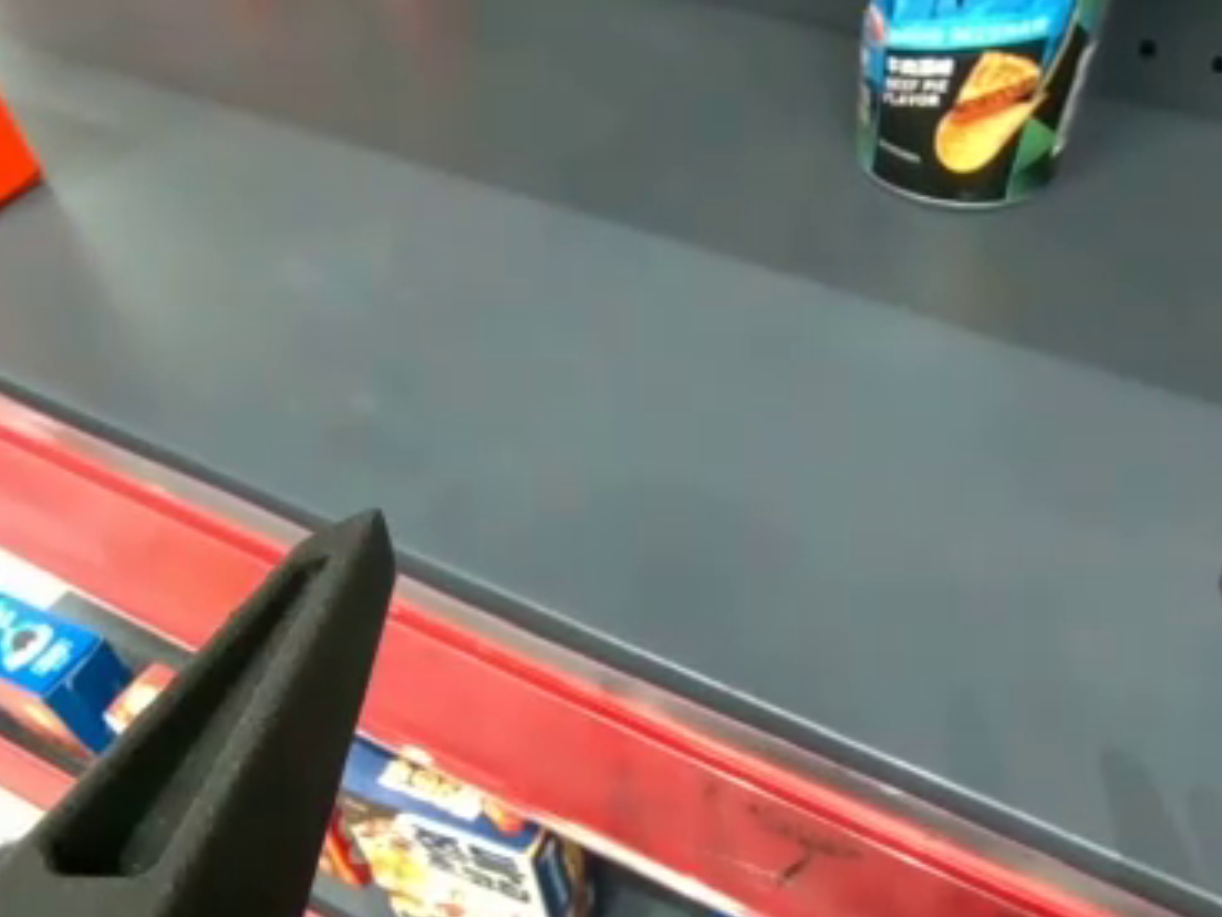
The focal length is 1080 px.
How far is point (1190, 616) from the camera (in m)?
0.26
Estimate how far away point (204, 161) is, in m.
0.37
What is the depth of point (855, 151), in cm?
38.9
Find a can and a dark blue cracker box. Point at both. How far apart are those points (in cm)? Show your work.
Can: at (977, 51), depth ~ 32.5 cm
Dark blue cracker box: at (24, 666), depth ~ 62.5 cm
Gap in the image plane ~ 53.5 cm
Depth gap = 62.5 - 32.5 = 30.0 cm
Total distance = sqrt(gap in the image plane**2 + depth gap**2) = sqrt(53.5**2 + 30.0**2) = 61.3 cm
